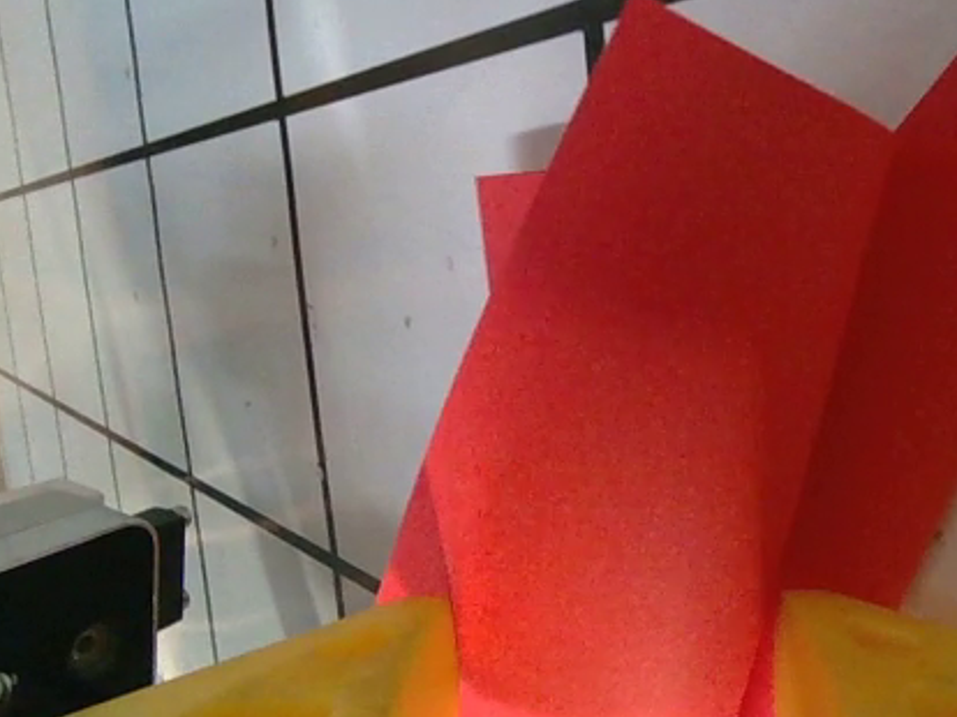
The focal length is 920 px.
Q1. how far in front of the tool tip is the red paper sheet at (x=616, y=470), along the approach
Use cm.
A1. Approximately 0.7 centimeters

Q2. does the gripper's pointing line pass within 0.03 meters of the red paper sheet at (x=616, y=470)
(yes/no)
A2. Yes

